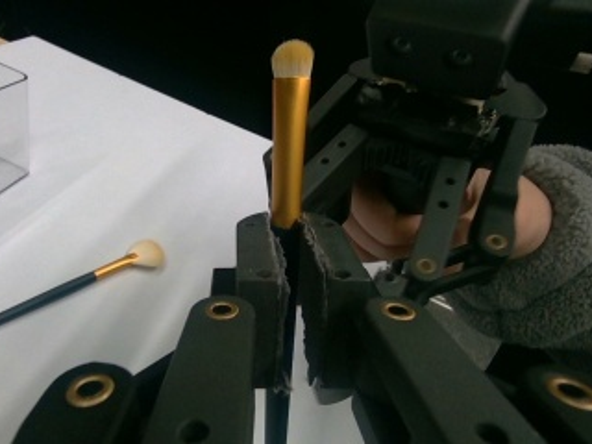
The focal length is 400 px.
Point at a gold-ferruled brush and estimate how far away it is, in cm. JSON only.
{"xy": [291, 58], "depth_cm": 8.0}
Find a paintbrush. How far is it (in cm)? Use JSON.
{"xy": [145, 254], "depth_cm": 30.5}
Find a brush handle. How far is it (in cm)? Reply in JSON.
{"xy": [82, 282], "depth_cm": 27.1}
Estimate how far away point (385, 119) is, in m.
0.156
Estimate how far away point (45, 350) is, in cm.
23.6
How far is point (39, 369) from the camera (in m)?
0.228
